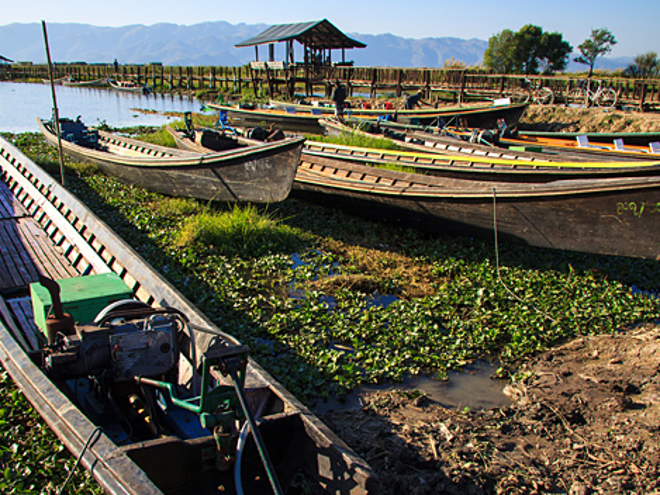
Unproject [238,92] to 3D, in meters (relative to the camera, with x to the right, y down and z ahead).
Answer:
(-7.12, -12.10, 39.60)

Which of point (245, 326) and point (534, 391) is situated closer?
point (534, 391)

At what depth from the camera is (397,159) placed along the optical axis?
36.5ft

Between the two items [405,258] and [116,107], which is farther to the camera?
[116,107]

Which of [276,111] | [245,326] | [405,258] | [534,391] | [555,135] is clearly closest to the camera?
[534,391]

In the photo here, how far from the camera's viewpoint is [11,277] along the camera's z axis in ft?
18.8

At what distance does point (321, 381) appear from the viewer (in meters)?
4.56

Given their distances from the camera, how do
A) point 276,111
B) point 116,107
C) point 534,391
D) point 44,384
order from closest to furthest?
point 44,384, point 534,391, point 276,111, point 116,107

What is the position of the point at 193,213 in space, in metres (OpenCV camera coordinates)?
(-2.52, -0.64, 9.40)

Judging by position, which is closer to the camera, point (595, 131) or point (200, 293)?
point (200, 293)

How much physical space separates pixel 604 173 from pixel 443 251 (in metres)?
2.81

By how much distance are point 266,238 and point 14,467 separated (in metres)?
5.05

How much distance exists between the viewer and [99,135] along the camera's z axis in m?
14.1

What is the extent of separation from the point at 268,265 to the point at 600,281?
14.8 ft

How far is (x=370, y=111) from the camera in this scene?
734 inches

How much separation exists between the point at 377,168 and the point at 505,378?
5.70 meters

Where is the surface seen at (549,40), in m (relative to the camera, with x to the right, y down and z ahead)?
(22.06, -20.87, 51.28)

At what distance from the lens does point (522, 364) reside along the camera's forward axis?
4.96m

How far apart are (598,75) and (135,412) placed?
40743 millimetres

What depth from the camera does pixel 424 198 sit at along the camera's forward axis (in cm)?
803

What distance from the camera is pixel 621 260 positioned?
24.8ft

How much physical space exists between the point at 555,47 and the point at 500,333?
5482 centimetres

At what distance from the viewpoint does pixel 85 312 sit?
13.2ft
